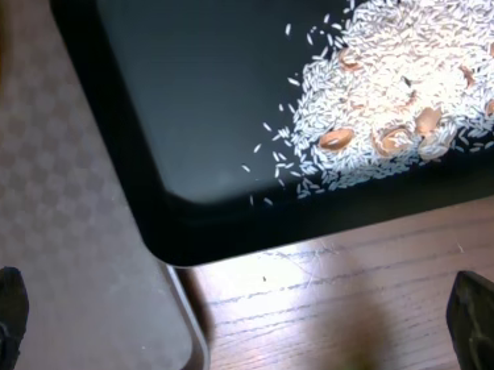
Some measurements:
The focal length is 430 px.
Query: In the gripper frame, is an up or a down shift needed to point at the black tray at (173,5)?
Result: Go up.
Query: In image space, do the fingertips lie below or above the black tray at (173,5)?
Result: The fingertips appear below the black tray at (173,5) in the picture.
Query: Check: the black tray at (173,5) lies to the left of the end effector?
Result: yes
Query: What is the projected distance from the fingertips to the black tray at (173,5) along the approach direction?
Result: 0.196 m along the approach axis.
